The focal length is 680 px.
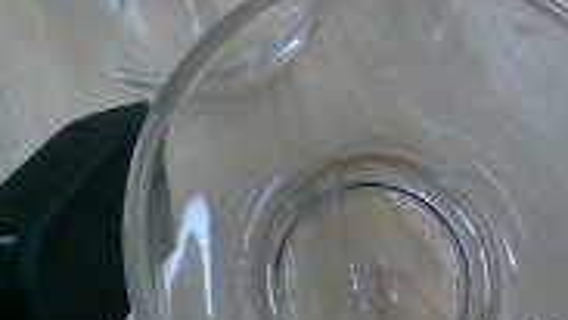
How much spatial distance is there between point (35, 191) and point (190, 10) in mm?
113

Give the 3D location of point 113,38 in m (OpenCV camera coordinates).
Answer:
(-0.043, -0.031, 0.173)

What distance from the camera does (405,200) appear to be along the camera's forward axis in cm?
16.5

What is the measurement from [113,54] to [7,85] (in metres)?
0.033

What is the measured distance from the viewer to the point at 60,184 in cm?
7.8

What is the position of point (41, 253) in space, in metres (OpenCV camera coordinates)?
(-0.024, 0.009, 0.070)

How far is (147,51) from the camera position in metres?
0.178

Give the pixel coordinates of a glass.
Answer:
[411, 222]

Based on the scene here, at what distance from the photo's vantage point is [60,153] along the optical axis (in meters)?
0.086

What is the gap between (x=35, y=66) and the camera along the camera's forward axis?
0.617 ft

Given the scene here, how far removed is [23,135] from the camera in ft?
0.597

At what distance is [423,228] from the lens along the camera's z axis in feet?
0.535

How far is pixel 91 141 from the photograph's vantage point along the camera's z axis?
3.44 inches

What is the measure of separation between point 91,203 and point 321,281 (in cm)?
8.9
